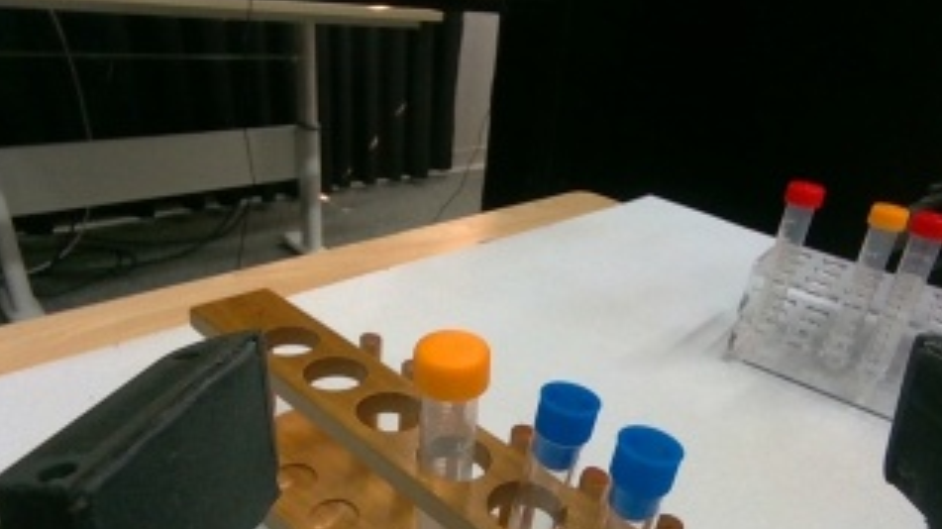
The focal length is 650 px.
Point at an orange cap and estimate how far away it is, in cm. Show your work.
Pixel: (453, 352)
Opposite edges: (414, 365), (488, 365)
Span in the image = 488 - 414 = 74 px
Actual span: about 2.0 cm
Depth = focal length * actual span / span in the image = 650 * 2.0 / 74 = 17.6 cm
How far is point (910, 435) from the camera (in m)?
0.083
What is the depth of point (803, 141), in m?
1.149
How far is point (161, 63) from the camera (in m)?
1.753
